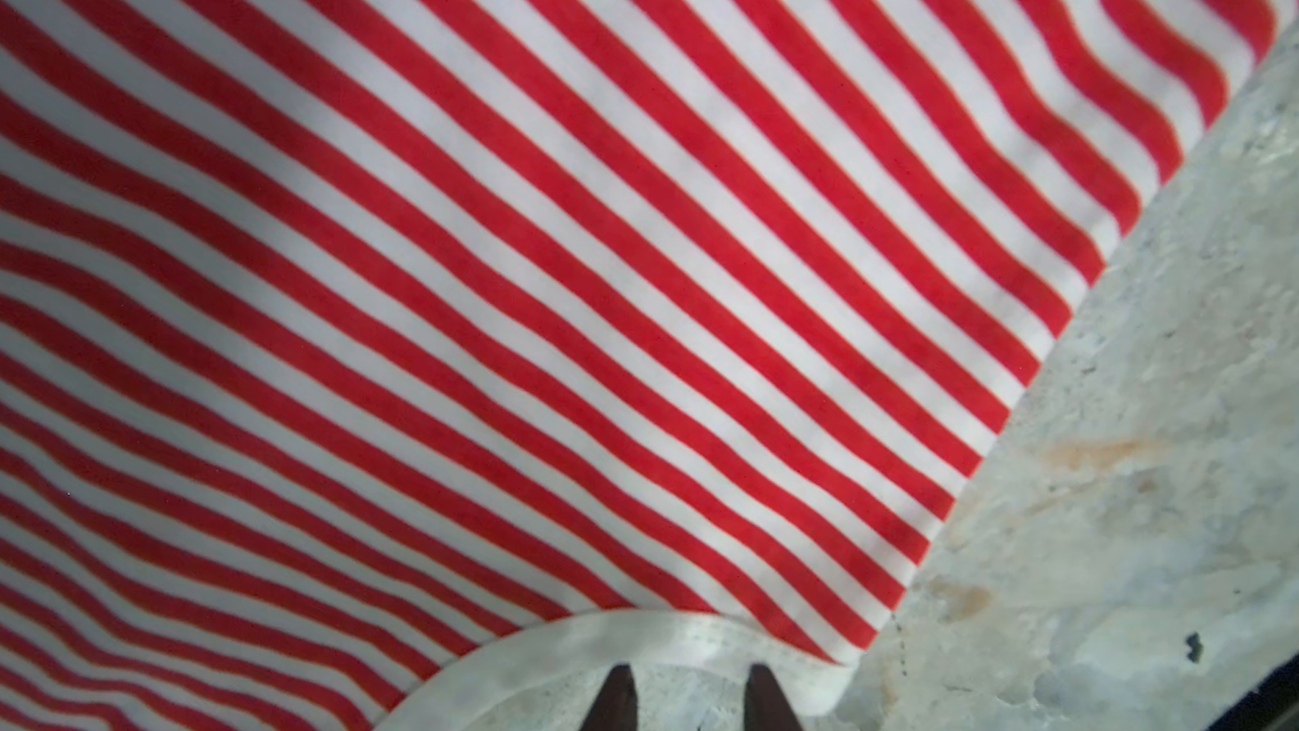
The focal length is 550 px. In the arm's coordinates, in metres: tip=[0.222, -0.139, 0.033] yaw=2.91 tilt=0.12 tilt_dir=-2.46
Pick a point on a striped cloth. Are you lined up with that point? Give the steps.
Striped cloth: at (512, 247)
Going straight down, the gripper lands at: (684, 579)
Offset right in the picture: about -0.028 m
Offset up in the picture: about 0.066 m
Picture right, in the arm's axes = (cos(yaw), sin(yaw)) = (cos(2.91), sin(2.91)) = (-0.973, 0.230)
Picture up, in the arm's axes = (-sin(yaw), cos(yaw)) = (-0.230, -0.973)
Move = offset right * picture right + offset up * picture up = -0.028 * (-0.973, 0.230) + 0.066 * (-0.230, -0.973) = (0.012, -0.071) m
New position = tip + move = (0.222, -0.139) + (0.012, -0.071) = (0.234, -0.210) m
Length of the move = sqrt(0.012^2 + (-0.071)^2) = 0.072 m
Lined up (within 0.02 m)? 0.072 >= 0.02, so no
